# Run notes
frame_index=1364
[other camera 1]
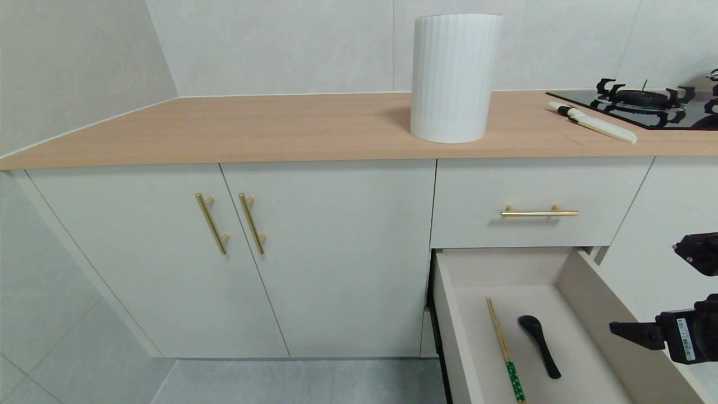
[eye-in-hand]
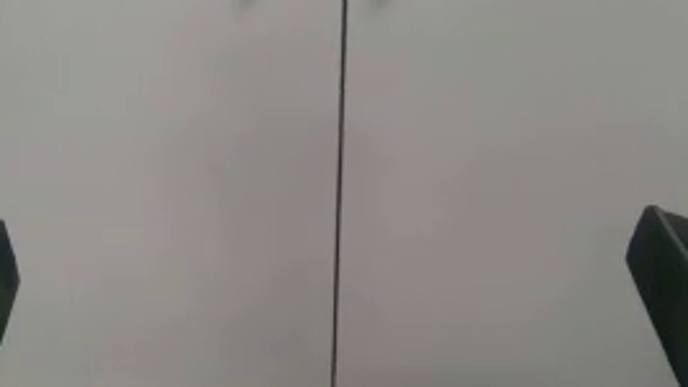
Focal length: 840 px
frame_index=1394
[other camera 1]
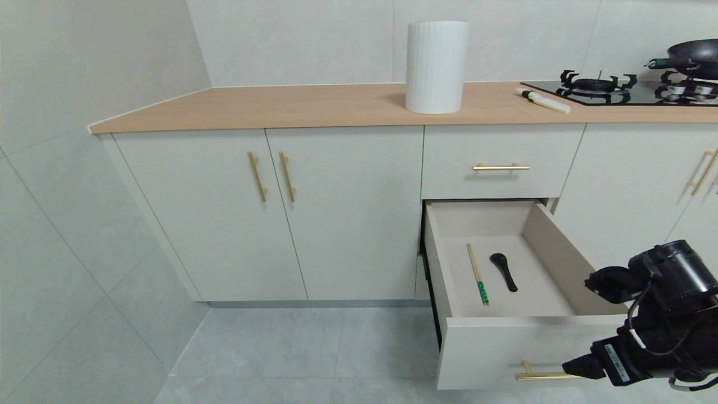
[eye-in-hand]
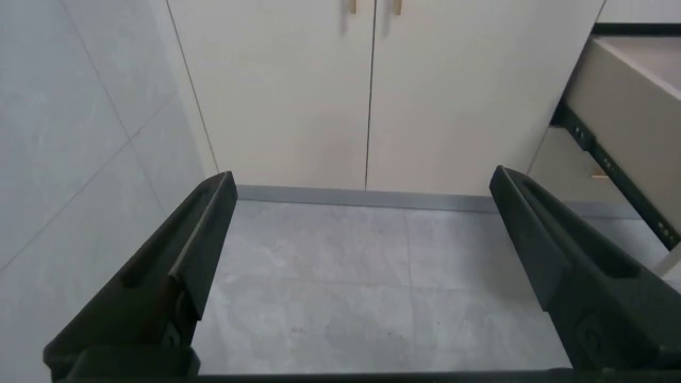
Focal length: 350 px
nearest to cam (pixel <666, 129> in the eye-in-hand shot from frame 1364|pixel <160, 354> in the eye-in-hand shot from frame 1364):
pixel <666, 129> in the eye-in-hand shot from frame 1364
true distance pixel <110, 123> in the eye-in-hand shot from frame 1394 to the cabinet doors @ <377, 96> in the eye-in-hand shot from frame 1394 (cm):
51.6
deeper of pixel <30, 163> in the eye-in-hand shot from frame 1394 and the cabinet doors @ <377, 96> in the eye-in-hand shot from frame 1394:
cabinet doors @ <377, 96> in the eye-in-hand shot from frame 1394
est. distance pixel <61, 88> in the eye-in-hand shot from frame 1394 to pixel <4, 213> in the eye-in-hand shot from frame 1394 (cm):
18.8
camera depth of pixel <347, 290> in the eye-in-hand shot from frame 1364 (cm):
67.3
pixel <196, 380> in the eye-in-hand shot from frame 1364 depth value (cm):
74.1
